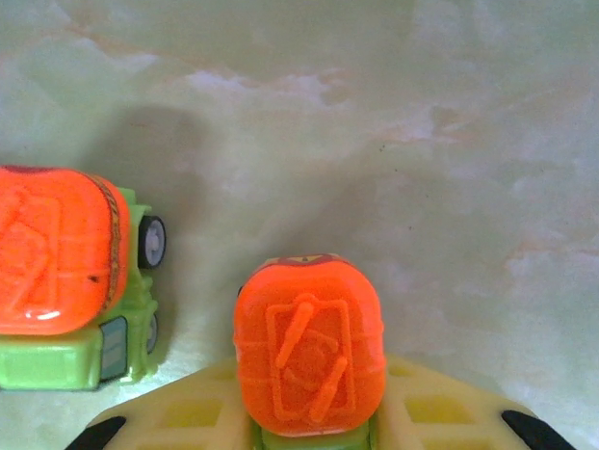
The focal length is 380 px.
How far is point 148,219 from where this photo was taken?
0.09 m

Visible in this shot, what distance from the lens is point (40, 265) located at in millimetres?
61

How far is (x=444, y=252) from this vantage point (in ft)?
0.31

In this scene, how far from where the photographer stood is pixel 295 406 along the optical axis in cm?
6.4

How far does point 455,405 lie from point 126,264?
0.07 metres

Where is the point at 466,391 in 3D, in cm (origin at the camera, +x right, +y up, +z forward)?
(3.1, -3.1, 6.9)

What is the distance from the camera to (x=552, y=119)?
9.5cm

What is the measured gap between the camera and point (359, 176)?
0.10 metres

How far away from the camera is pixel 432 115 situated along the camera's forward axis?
9.6cm

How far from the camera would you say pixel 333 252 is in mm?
96

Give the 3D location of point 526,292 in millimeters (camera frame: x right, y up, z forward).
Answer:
(59, -18, 96)

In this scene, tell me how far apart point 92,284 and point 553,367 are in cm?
11.0

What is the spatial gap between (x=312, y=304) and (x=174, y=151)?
5.7 centimetres

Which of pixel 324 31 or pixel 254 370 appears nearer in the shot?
pixel 254 370

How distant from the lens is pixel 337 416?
6.5 cm

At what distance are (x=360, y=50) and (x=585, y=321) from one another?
0.09 meters

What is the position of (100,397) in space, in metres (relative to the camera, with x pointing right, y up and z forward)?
(-0.052, -0.045, 0.097)

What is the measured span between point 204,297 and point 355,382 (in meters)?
0.05

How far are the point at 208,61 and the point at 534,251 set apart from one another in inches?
3.84
